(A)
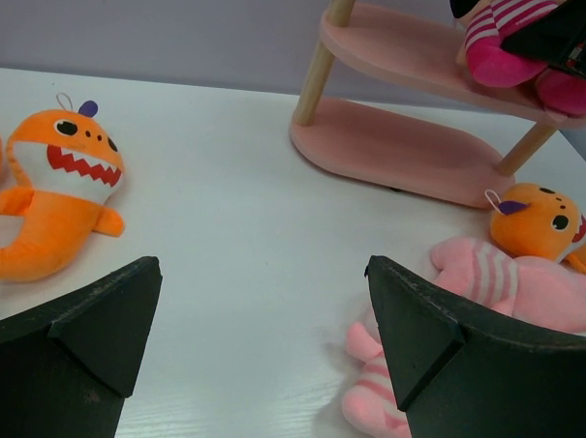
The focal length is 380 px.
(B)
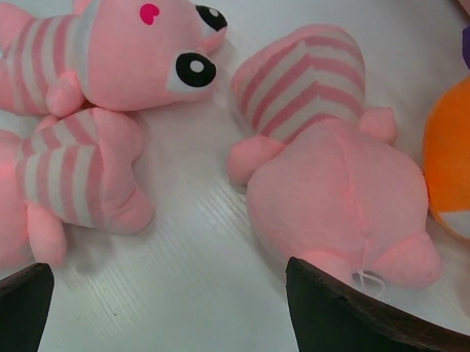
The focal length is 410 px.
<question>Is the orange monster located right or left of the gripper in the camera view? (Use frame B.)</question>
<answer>right</answer>
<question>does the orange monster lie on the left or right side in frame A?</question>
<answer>left</answer>
